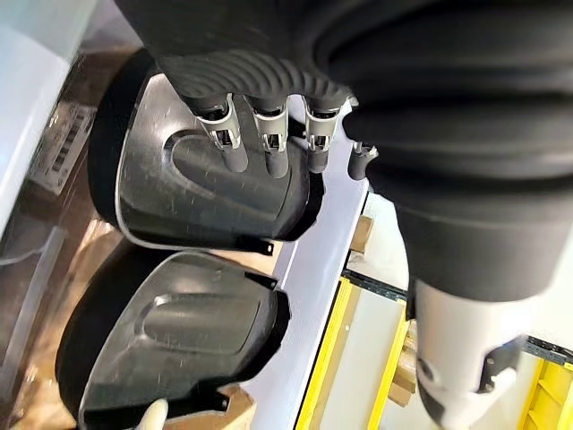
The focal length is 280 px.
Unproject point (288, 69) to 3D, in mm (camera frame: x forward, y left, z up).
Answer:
(76, 1, 44)

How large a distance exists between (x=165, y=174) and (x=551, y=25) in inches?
10.36

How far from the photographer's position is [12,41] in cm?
13.4

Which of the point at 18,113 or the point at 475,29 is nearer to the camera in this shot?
the point at 475,29

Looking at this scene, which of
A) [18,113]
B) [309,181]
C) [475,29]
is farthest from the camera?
[309,181]

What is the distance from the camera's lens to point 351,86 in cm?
6.2

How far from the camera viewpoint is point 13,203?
15.8 cm

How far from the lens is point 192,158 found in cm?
27.1

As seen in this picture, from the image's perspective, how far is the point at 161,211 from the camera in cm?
25.8

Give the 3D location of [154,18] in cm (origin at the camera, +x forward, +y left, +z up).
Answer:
(6.6, 3.3, 5.0)

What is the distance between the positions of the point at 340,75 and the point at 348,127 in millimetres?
12

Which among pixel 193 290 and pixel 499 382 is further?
pixel 193 290

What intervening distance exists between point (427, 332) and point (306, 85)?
2.99 inches

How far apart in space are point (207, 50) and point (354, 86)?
0.042 meters

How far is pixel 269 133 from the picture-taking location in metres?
0.157

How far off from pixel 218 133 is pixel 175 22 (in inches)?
3.14

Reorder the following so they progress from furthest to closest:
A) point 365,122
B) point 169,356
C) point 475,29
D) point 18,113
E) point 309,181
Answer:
1. point 309,181
2. point 169,356
3. point 18,113
4. point 365,122
5. point 475,29

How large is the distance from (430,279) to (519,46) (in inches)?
1.76

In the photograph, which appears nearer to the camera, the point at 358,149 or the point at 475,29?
the point at 475,29

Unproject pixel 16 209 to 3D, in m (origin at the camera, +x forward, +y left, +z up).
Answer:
(0.236, 0.233, 0.019)

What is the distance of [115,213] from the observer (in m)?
0.189

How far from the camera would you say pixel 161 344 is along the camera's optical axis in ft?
0.970

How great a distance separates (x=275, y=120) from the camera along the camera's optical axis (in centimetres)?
14.5
